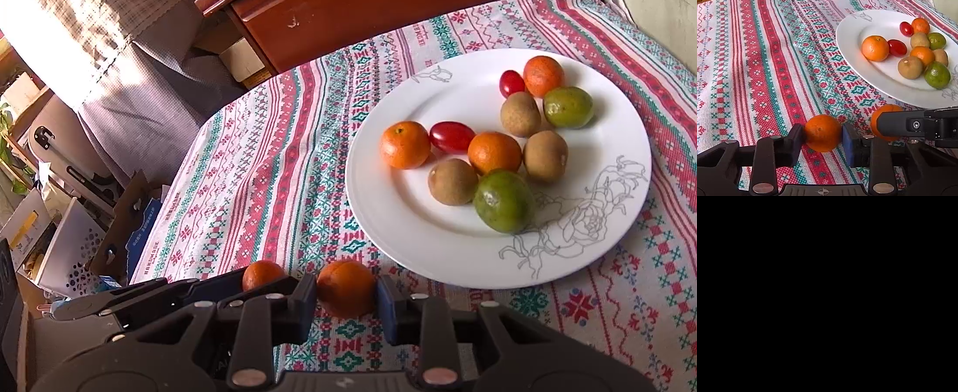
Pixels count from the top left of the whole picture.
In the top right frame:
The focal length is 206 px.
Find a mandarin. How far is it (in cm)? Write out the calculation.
Position in the image: (822, 132)
Edges: (822, 114), (822, 152)
Size in the image = 152 - 114 = 38 px
Real size ≈ 2.8 cm
Distance = focal length * real size / size in the image = 206 * 2.8 / 38 = 15.2 cm
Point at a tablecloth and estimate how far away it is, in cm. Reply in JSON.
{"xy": [719, 65], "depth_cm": 21.5}
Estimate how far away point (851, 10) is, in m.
0.338
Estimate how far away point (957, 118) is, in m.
0.079
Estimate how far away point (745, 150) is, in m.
0.091
